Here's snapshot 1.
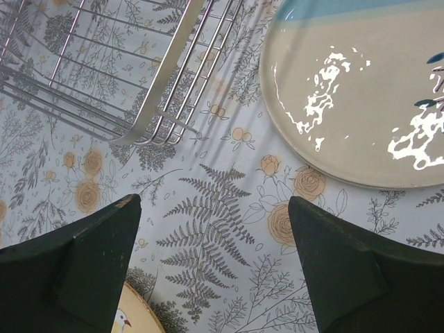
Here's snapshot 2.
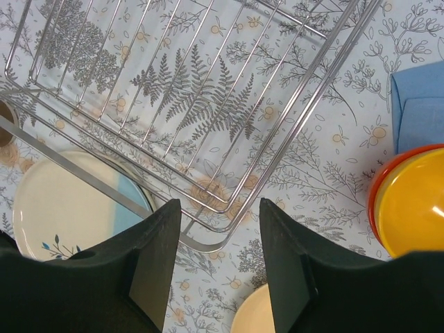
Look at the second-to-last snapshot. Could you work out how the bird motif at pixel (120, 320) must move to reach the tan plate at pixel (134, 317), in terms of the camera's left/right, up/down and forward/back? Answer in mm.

17 to the right, 8 up and 8 back

